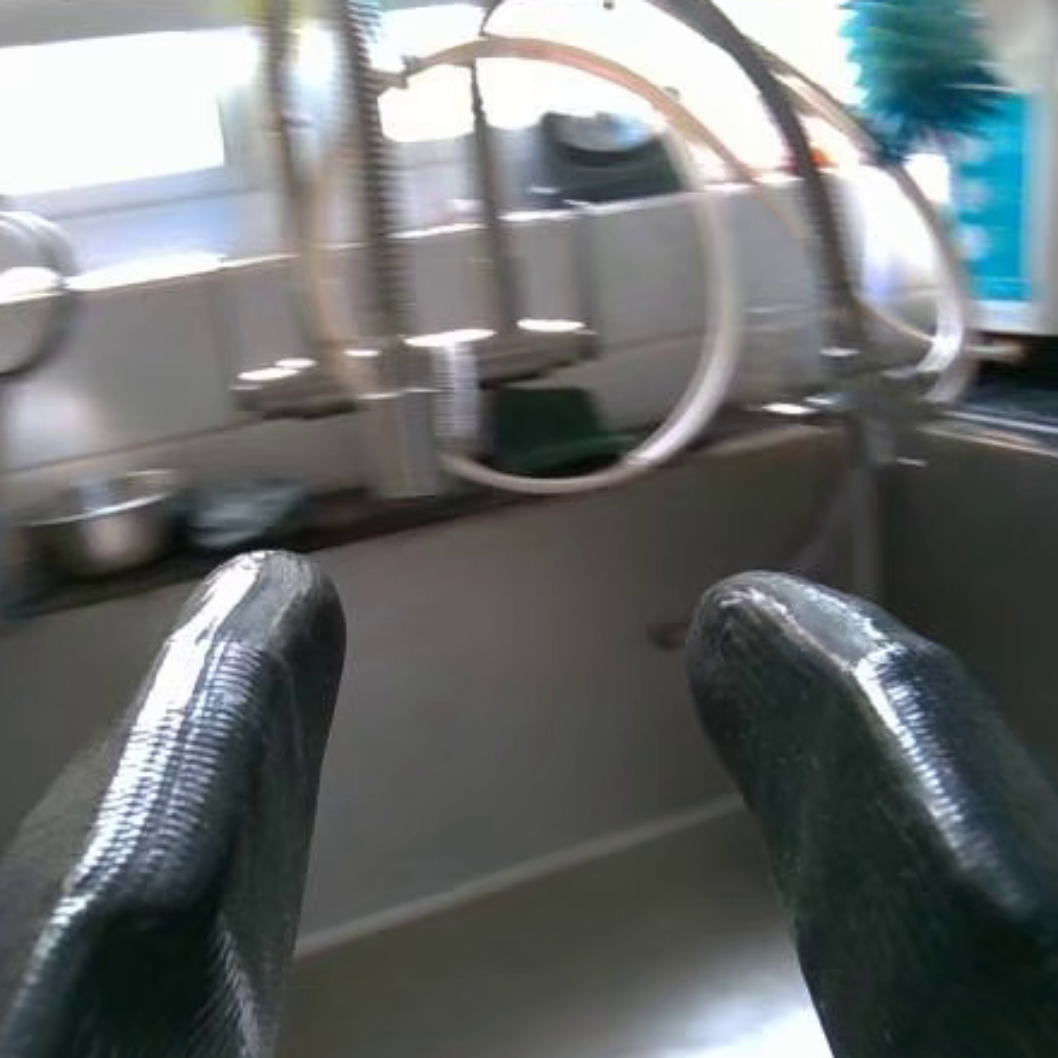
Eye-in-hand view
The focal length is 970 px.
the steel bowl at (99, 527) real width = 6.8 centimetres.
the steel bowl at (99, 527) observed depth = 45.7 centimetres.
